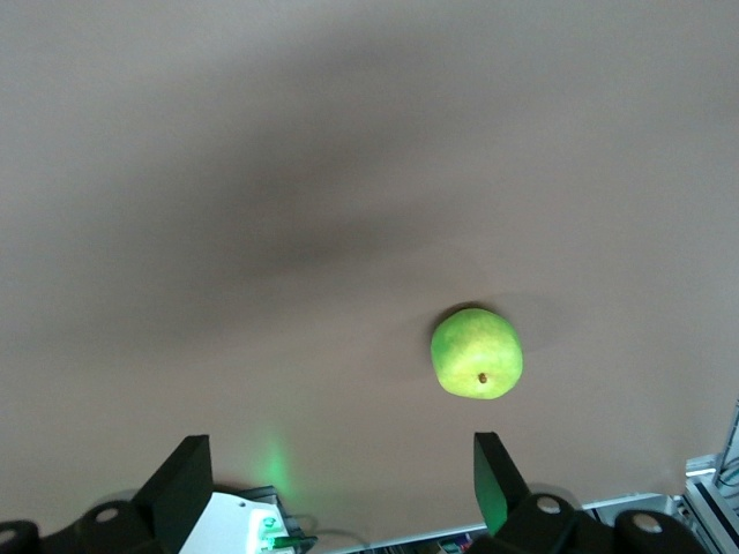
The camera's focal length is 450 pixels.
Question: Which way must you shift to be aligned with the green apple seen at <476, 352>: left or right?
Answer: right

Question: If the gripper moves 40cm in the direction it points, is it still short of the green apple seen at <476, 352>, or not?
Answer: No

